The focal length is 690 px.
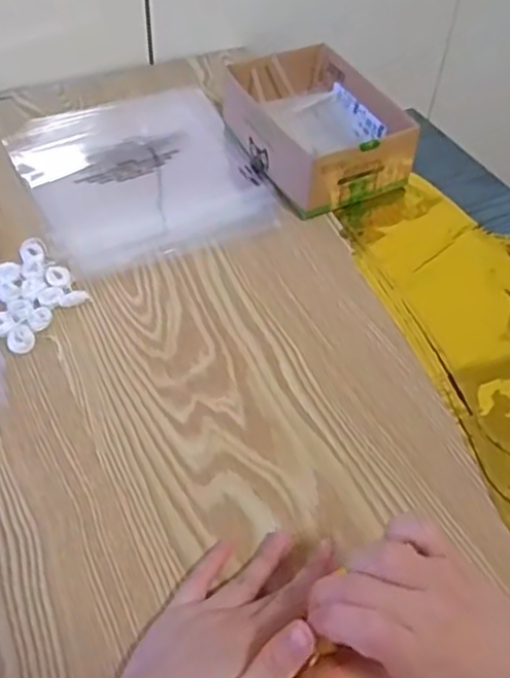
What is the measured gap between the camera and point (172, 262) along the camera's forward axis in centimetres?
62.0

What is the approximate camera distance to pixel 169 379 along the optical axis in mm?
536

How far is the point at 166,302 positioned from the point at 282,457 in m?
0.175

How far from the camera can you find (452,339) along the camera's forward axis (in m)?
0.573

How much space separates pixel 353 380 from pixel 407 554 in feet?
0.692

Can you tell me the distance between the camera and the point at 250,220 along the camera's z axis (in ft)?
2.155

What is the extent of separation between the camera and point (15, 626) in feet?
1.353

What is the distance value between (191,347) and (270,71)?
351 millimetres

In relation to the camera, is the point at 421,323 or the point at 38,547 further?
the point at 421,323

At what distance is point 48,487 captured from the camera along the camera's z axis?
0.471 metres

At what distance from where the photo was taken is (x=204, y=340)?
1.845 feet

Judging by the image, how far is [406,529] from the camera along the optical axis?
0.361 meters

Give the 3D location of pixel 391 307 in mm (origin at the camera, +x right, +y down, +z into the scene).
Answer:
(117, -28, 596)

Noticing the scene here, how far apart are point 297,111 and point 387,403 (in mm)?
370

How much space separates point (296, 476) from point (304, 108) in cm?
43.2

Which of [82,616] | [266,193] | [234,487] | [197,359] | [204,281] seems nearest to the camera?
[82,616]

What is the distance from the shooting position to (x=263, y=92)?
2.423ft

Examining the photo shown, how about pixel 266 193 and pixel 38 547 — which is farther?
pixel 266 193

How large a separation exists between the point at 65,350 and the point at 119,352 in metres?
0.042

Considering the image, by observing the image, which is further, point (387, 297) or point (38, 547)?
point (387, 297)

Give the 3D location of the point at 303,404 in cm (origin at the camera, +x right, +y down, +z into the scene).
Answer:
(3.6, 4.9, 52.5)

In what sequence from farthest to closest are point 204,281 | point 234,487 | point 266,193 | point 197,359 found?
point 266,193 > point 204,281 > point 197,359 > point 234,487

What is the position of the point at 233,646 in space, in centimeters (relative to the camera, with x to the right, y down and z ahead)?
(-1.1, 15.8, 36.4)
